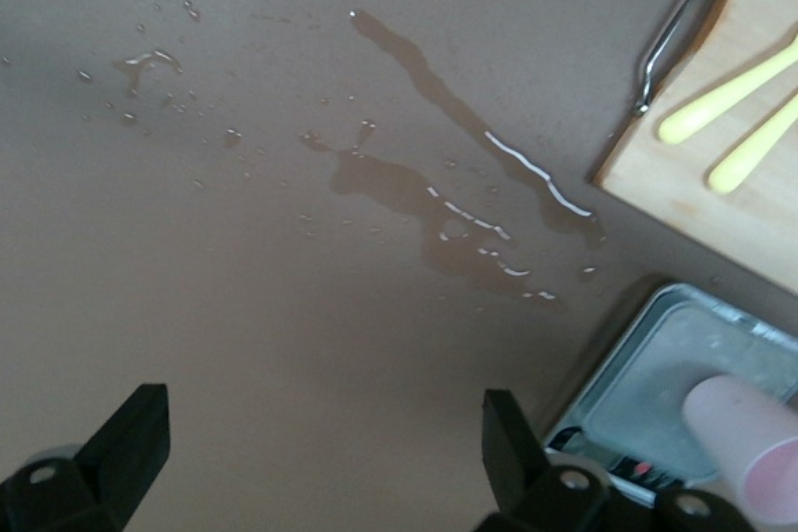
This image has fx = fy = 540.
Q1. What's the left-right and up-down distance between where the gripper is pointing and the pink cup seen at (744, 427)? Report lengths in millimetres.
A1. 284 millimeters to the right; 107 millimeters down

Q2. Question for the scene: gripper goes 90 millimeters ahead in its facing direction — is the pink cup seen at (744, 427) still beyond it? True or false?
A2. true

